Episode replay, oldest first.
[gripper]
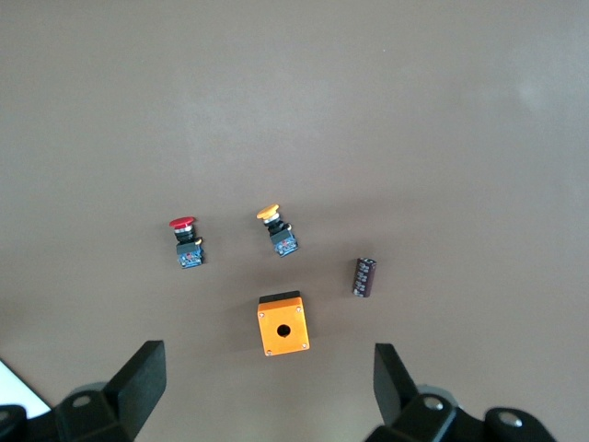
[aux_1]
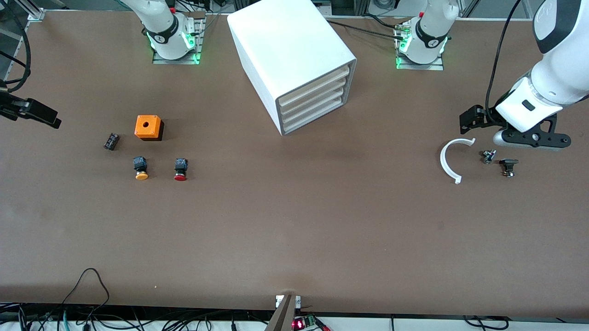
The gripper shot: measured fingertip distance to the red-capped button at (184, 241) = 44.3 cm
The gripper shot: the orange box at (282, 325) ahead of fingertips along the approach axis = 39.7 cm
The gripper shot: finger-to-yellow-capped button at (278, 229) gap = 42.0 cm
